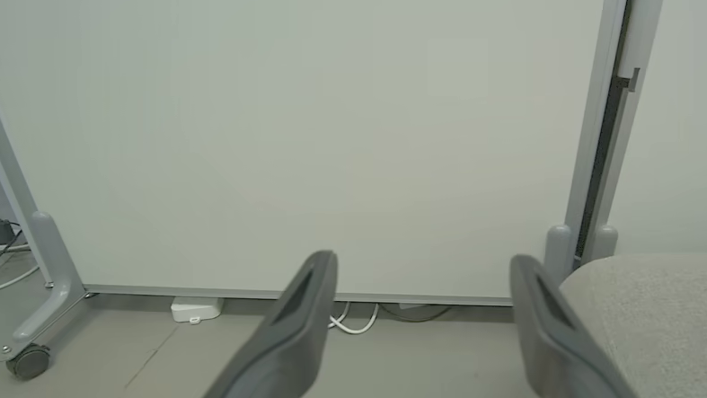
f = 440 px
The cushion near (701, 373) appears at a camera distance of 27.4cm.
The z-distance from the camera to point (340, 181) is 76.4cm.
In camera coordinates, point (206, 309) has a depth of 95.3cm.
The scene depth at point (472, 90) is 66.0cm.
Of point (441, 327) and point (633, 71), the one sitting further away is point (441, 327).
